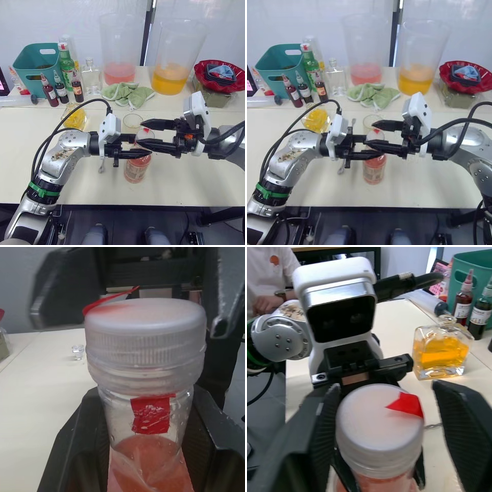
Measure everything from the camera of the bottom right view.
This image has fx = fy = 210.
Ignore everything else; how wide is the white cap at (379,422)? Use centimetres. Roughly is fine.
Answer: approx. 4 cm
